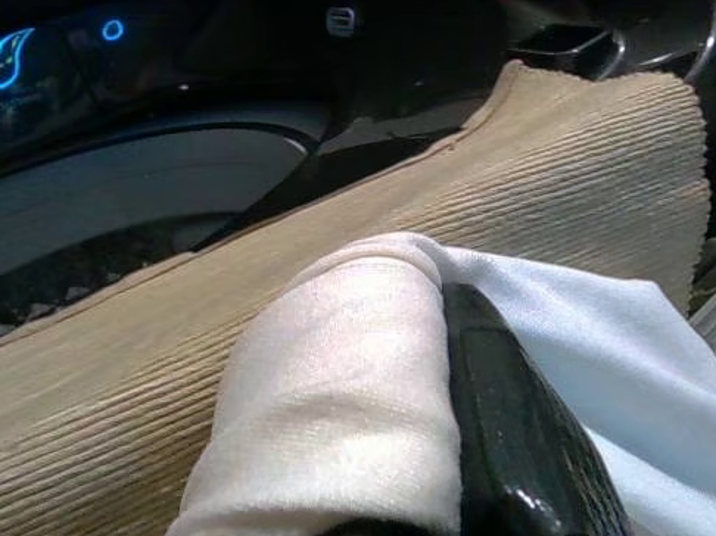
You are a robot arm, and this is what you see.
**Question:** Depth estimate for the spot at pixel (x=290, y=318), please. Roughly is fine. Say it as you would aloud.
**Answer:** Eighty-one millimetres.

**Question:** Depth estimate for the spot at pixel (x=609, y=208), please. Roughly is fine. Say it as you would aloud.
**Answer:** One hundred twenty-nine millimetres.

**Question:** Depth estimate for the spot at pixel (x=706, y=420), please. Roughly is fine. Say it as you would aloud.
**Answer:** One hundred three millimetres.

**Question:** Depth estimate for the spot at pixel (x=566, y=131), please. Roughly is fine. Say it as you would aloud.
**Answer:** One hundred thirty-five millimetres.

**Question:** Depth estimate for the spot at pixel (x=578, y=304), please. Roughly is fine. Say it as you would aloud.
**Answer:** One hundred eleven millimetres.

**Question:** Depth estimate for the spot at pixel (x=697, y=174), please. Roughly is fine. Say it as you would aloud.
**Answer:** One hundred thirty-seven millimetres.

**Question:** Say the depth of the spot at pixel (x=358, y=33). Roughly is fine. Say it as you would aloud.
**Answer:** Three hundred eleven millimetres.

